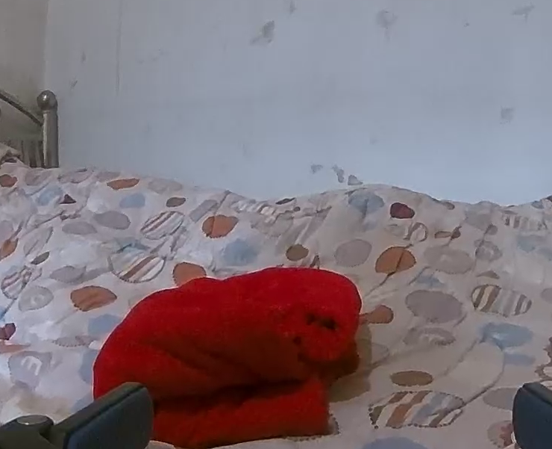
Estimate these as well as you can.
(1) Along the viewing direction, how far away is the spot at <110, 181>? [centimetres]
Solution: 111.2 centimetres
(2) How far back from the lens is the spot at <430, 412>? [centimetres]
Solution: 41.8 centimetres
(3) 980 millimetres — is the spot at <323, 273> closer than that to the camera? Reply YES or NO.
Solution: YES
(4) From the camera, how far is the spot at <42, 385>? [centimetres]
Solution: 51.8 centimetres
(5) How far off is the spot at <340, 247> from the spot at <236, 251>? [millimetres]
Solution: 159 millimetres
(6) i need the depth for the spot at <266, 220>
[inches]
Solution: 35.7 inches
